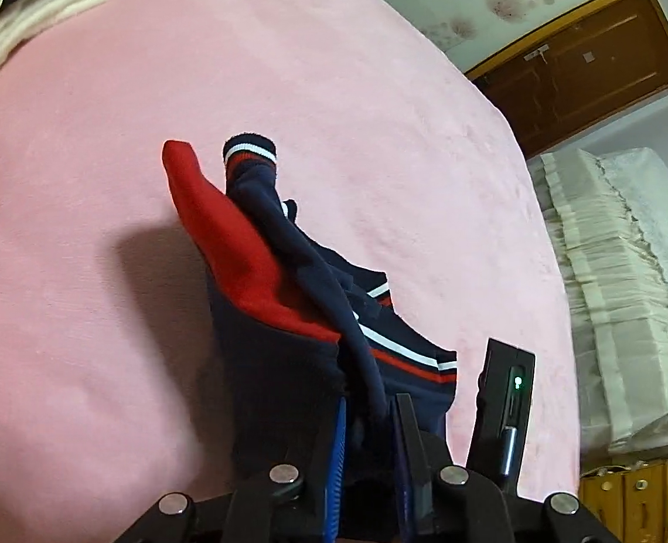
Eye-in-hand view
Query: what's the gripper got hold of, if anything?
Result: a navy and red garment
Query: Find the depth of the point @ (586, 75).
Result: 187.5 cm
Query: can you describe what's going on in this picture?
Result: a black gripper is at a dark navy and red piece of clothing with striped edges, over a soft pink surface that looks like a bed cover. off to the right there's something draped in pale ruffled fabric, along with some brown wooden furniture or panels.
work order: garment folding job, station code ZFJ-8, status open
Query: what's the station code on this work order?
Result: ZFJ-8
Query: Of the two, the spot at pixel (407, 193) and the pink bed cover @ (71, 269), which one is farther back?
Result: The spot at pixel (407, 193)
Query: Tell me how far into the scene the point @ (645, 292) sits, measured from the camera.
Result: 92.6 cm
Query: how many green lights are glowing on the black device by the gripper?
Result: there's one green light.
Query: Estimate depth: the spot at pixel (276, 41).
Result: 40.5 cm
